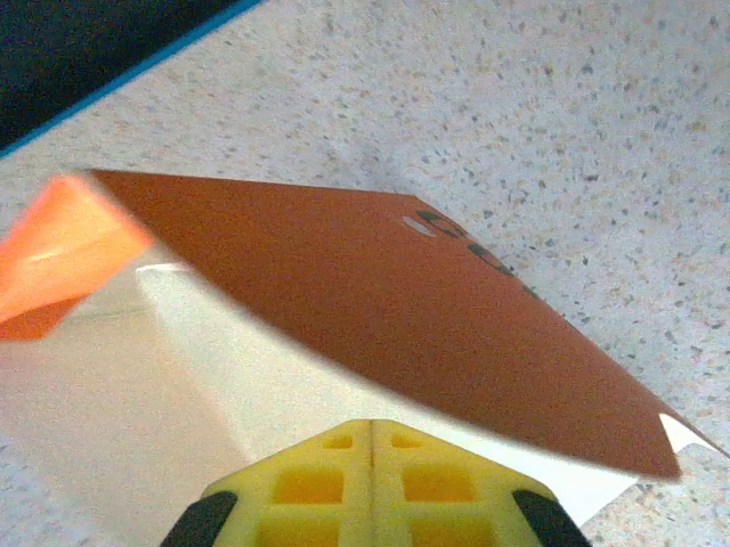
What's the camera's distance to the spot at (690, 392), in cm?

Roughly 15.0 centimeters from the viewpoint.

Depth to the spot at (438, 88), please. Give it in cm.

Its depth is about 19.6 centimeters.

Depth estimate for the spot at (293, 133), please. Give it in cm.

Approximately 21.2 centimeters.

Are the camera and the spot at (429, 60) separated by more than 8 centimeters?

Yes.

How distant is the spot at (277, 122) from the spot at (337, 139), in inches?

approx 1.3 inches

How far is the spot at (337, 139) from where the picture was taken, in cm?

Estimated at 20.5 centimeters.

